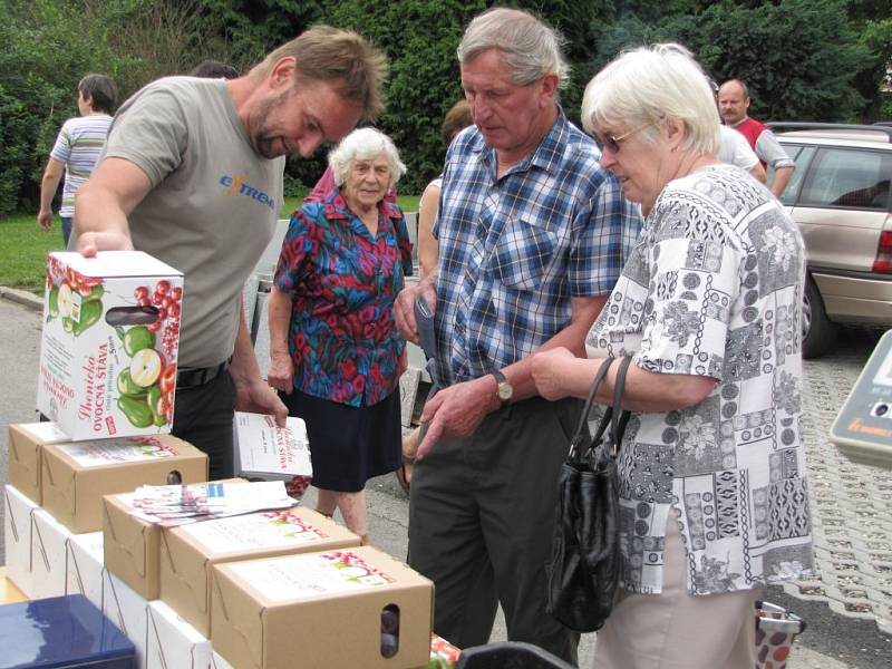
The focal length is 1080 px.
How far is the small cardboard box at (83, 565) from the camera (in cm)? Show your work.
Opposite edges: (99, 532), (97, 606)
Physical span ≈ 15.6 cm
Span in the image = sqrt((99 - 97)^2 + (606 - 532)^2) = 74 px
Depth = focal length * physical span / span in the image = 1080 * 15.6 / 74 = 227.7 cm
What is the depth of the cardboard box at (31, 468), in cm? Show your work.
Opposite edges: (40, 422), (40, 505)
Physical span ≈ 19.4 cm
Span in the image = 505 - 422 = 83 px
Depth = focal length * physical span / span in the image = 1080 * 19.4 / 83 = 252.4 cm
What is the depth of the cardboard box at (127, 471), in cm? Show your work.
Opposite edges: (41, 490), (207, 476)
Physical span ≈ 36.2 cm
Span in the image = sqrt((207 - 41)^2 + (490 - 476)^2) = 167 px
Depth = focal length * physical span / span in the image = 1080 * 36.2 / 167 = 234.1 cm
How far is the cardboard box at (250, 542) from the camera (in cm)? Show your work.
Opposite edges: (160, 598), (309, 508)
Physical span ≈ 31.4 cm
Span in the image = sqrt((309 - 160)^2 + (598 - 508)^2) = 174 px
Depth = focal length * physical span / span in the image = 1080 * 31.4 / 174 = 194.9 cm
